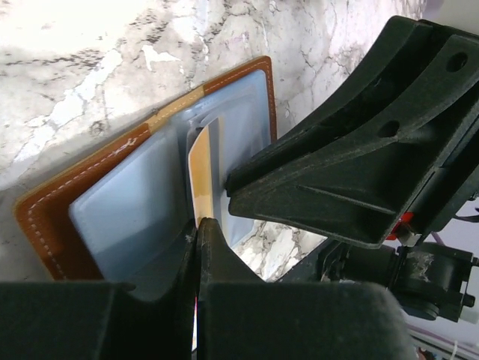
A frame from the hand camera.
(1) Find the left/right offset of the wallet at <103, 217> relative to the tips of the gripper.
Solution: 3.4 centimetres to the left.
